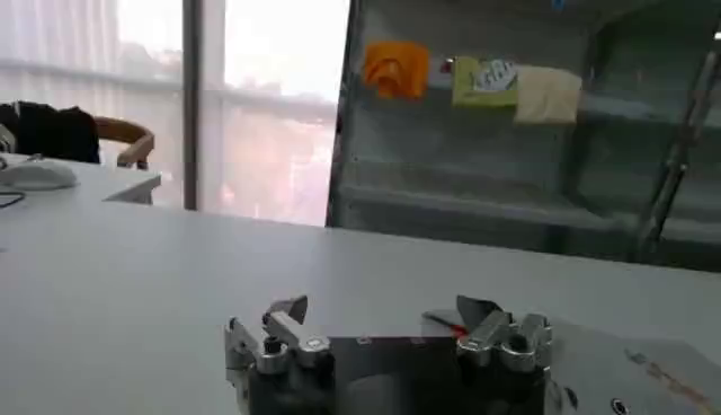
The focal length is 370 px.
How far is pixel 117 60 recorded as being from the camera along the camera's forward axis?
5.610 ft

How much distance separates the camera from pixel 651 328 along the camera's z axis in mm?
449

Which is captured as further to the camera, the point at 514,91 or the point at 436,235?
the point at 436,235

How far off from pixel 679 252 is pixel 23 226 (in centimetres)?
224.2

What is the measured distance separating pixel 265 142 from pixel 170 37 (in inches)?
24.47

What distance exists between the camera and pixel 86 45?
169.9cm

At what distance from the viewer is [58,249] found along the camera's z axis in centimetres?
44.1

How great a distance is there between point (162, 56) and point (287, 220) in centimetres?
94.5

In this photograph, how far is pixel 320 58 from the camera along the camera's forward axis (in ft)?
5.39

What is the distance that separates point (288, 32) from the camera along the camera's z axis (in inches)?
63.89

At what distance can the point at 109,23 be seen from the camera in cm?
166.7

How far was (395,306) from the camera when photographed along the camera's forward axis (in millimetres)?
422

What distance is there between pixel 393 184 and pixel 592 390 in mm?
988

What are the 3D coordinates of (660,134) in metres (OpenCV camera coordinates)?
(1.203, -0.311, 1.482)

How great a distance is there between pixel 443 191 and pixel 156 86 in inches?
56.19

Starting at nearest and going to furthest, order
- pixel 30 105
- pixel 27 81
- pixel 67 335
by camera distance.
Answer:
pixel 67 335, pixel 30 105, pixel 27 81

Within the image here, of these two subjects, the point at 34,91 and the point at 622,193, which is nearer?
the point at 622,193

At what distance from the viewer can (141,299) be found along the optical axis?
0.37 m

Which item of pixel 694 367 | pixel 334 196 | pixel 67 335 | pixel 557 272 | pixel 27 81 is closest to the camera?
pixel 67 335

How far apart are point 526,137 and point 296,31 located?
3.546 ft

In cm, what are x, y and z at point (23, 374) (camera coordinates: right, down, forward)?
(-24.5, 11.8, 26.8)

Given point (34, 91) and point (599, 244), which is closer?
point (599, 244)

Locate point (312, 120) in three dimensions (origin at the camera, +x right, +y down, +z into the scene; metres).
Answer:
(-0.227, -0.426, 1.722)
